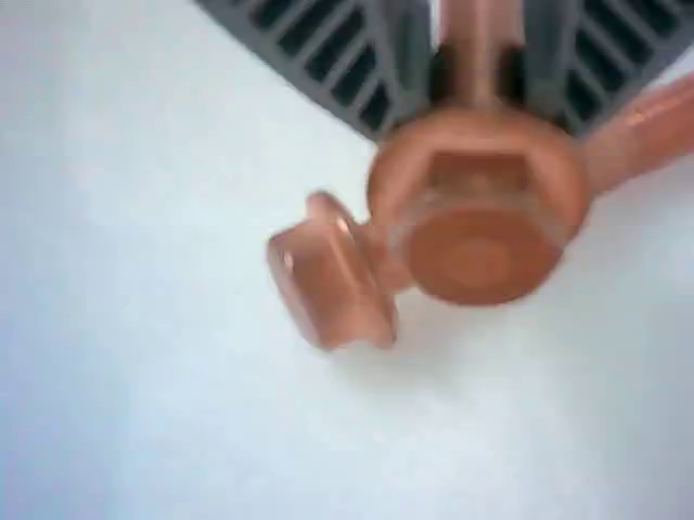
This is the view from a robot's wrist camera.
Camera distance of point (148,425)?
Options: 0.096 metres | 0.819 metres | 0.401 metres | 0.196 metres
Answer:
0.196 metres
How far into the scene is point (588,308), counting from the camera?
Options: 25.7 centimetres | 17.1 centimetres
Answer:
17.1 centimetres
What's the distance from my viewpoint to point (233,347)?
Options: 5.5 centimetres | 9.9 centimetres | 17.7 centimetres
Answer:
17.7 centimetres
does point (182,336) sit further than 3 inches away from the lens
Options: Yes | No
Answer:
Yes
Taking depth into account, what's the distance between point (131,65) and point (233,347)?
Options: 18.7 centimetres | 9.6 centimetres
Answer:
9.6 centimetres
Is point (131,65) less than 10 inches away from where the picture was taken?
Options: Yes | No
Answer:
Yes
